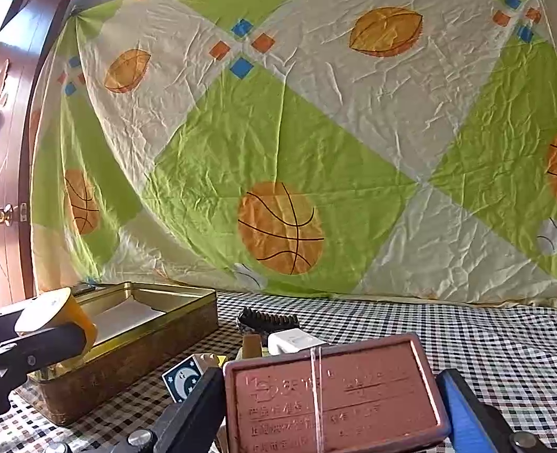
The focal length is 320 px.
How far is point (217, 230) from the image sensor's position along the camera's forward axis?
23.20 inches

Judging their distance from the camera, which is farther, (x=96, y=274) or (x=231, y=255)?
(x=96, y=274)

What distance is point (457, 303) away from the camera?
18.67 inches

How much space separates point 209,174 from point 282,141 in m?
0.147

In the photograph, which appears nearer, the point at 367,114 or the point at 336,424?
the point at 336,424

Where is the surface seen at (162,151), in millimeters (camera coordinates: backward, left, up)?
(-614, 237, 157)

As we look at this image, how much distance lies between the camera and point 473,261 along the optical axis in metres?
0.462

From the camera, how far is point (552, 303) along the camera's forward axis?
407 millimetres

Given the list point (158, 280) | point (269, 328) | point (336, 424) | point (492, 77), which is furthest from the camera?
point (158, 280)

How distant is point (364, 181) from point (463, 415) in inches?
18.43

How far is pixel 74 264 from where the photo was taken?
0.722m

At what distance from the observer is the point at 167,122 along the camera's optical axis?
609mm

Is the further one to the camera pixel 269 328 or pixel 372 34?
pixel 372 34

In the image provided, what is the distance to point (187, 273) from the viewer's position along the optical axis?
64.4 centimetres

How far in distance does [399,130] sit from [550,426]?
47.1 centimetres

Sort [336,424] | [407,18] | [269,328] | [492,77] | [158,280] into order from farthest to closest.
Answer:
[158,280] > [407,18] > [492,77] > [269,328] > [336,424]

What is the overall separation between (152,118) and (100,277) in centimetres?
37.1

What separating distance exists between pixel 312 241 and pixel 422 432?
0.463 meters

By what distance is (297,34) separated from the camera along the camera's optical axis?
54.0 cm

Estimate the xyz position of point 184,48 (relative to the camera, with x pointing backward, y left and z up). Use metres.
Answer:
(-0.602, 0.214, 0.389)

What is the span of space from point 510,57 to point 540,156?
201mm

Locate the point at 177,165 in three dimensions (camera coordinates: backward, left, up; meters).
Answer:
(-0.606, 0.198, 0.122)

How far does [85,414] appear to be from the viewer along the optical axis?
0.206m
